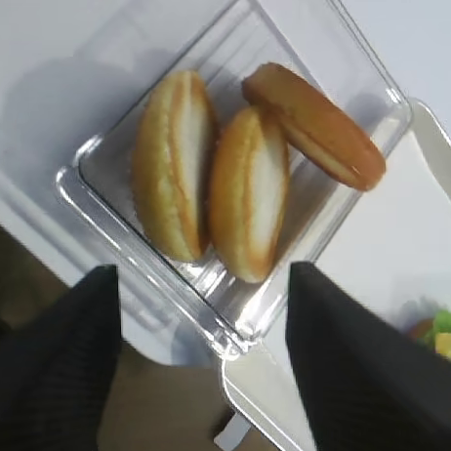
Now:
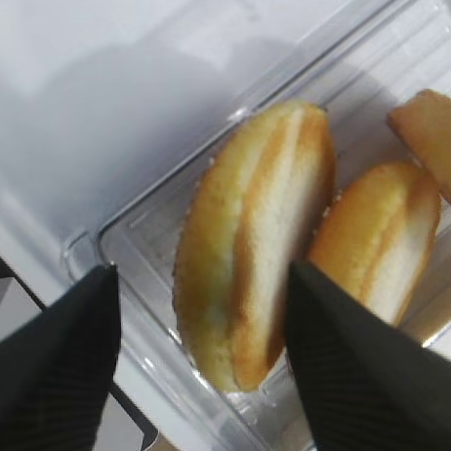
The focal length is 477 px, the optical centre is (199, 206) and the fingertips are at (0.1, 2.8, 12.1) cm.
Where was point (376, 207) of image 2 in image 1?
[243, 125]
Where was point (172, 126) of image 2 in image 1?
[104, 108]
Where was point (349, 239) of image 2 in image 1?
[233, 145]
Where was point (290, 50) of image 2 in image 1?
[173, 55]
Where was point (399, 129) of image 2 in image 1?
[250, 86]
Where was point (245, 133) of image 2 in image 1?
[161, 85]
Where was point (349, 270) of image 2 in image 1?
[237, 160]
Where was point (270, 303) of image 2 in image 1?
[195, 192]
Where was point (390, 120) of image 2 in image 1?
[244, 85]
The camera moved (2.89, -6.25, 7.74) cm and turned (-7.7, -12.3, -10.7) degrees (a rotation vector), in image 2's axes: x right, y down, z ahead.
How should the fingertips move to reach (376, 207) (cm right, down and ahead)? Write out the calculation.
Match in image 1: (243, 125)
Lens distortion: small
Without the rotation = (243, 125) rotated by (7.7, 12.3, 10.7) degrees = (375, 72)
Parallax in y = 72 - 207 = -135 px
Pixels from centre = 72 - 206 = -134 px
Depth = (focal length × move down - pixels from centre × move ahead) / parallax = (477 × (-6.25) - (-134) × 7.74) / (-135) = (-2981.25 - (-1037.16)) / (-135) = -1944.09 / (-135) = 14.4 cm
Right of the camera = (x - centre x) × depth / focal length = (376 - 199) × 14.4 / 477 = 5.3 cm
Down from the camera = (y - centre y) × depth / focal length = (207 - 206) × 14.4 / 477 = 0.0 cm
Offset = (right, down, depth) - fingertips = (5.3, 0.0, 14.4) - (0.1, 2.8, 12.1) = (5.2, -2.8, 2.3) cm
Between the fingers? no
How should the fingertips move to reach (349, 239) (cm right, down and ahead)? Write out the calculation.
Match in image 1: (233, 145)
Lens distortion: small
Without the rotation = (233, 145) rotated by (7.7, 12.3, 10.7) degrees = (359, 92)
Parallax in y = 92 - 239 = -147 px
Pixels from centre = 92 - 206 = -114 px
Depth = (focal length × move down - pixels from centre × move ahead) / parallax = (477 × (-6.25) - (-114) × 7.74) / (-147) = (-2981.25 - (-882.36)) / (-147) = -2098.89 / (-147) = 14.3 cm
Right of the camera = (x - centre x) × depth / focal length = (349 - 199) × 14.3 / 477 = 4.5 cm
Down from the camera = (y - centre y) × depth / focal length = (239 - 206) × 14.3 / 477 = 1.0 cm
Offset = (right, down, depth) - fingertips = (4.5, 1.0, 14.3) - (0.1, 2.8, 12.1) = (4.4, -1.8, 2.2) cm
Between the fingers? no
